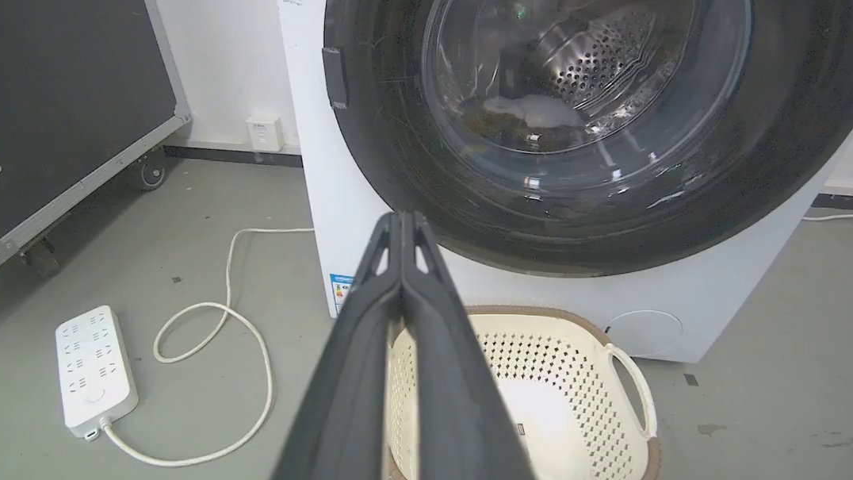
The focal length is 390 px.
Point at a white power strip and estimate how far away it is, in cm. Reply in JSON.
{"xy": [94, 370], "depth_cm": 62.0}
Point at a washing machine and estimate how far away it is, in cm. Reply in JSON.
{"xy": [587, 88], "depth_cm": 43.3}
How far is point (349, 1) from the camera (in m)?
0.365
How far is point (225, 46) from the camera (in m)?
1.035
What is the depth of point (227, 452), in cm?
54.2
